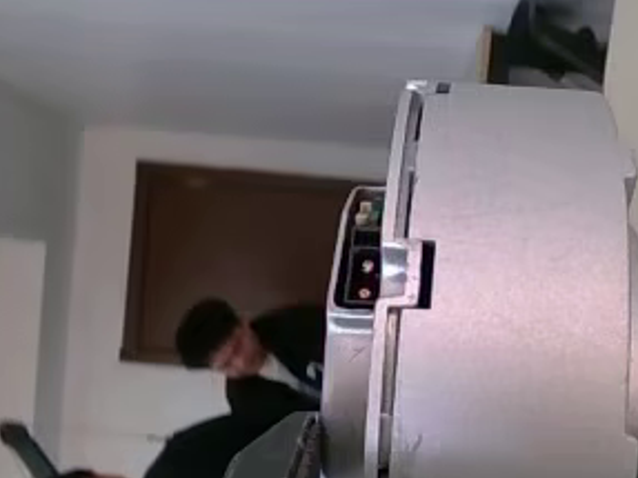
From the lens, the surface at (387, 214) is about 0.100 metres away.
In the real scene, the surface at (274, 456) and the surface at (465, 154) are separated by 0.042 metres, point to point.
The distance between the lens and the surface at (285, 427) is 0.093 metres.
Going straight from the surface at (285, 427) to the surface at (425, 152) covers 0.037 metres.
